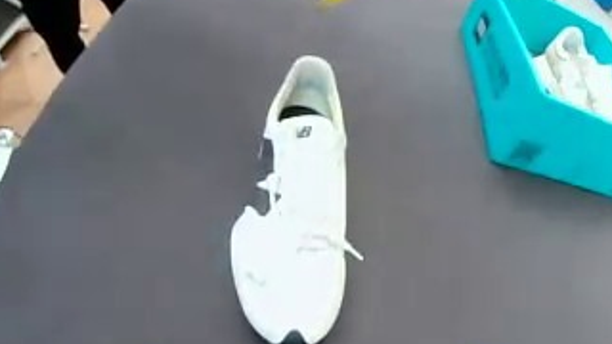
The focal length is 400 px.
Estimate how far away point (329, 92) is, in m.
0.403
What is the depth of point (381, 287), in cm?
41.3
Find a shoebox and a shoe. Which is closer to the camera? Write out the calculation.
Shoebox: at (540, 134), depth ~ 47.1 cm
Shoe: at (289, 245), depth ~ 33.9 cm
Compare the depths: 33.9 < 47.1
Answer: shoe
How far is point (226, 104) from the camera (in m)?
0.502
